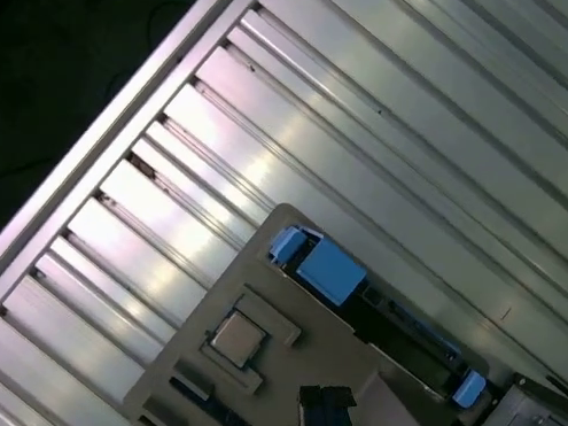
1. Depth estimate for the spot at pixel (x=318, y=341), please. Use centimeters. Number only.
35.4
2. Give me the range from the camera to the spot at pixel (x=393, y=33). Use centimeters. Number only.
38.2
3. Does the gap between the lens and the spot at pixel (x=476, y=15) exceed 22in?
Nope
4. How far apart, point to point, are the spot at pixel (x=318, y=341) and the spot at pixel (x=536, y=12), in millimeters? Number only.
331
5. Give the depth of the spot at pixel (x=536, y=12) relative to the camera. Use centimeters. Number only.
38.5
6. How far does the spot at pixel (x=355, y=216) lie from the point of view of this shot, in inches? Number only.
14.7
